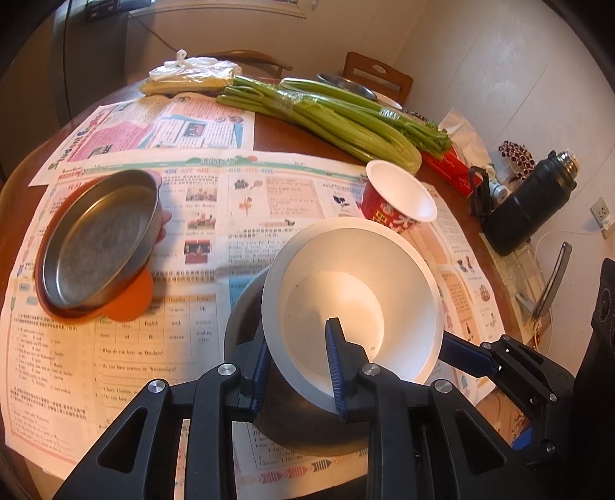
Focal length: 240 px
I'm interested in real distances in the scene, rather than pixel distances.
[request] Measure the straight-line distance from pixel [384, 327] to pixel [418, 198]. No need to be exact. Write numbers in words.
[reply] twenty-two centimetres
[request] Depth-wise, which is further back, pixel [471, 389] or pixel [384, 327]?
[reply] pixel [471, 389]
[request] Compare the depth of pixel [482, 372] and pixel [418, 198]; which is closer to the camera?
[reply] pixel [482, 372]
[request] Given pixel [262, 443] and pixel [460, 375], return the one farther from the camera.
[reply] pixel [460, 375]
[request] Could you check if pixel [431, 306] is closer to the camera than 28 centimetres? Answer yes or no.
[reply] yes
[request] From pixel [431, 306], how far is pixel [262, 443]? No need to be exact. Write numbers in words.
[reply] fifteen centimetres
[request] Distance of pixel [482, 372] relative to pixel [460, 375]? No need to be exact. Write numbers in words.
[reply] fifteen centimetres
